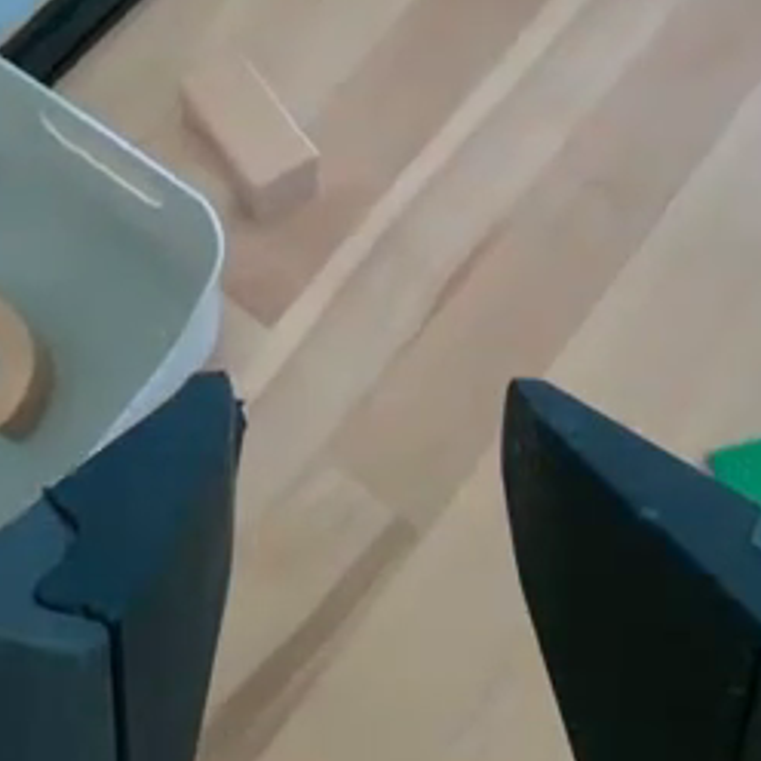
Input: Want the tan block at pixel (253, 139) farther from the image centre? Push it from which side, right or left?
Output: right
Input: In a 1x2 grid whose cells are indexed by decreasing x, which cell contains the tan block at pixel (253, 139), column 1 or column 0?
Output: column 1
